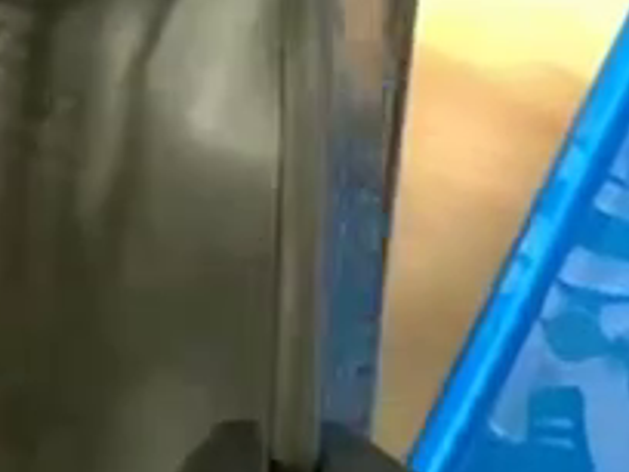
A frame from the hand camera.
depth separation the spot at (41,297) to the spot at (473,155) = 56 mm.
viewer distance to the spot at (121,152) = 198 mm.
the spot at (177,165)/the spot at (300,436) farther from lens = The spot at (177,165).
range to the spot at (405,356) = 254 mm.
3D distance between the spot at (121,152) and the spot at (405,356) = 95 mm.
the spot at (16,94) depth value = 204 mm.
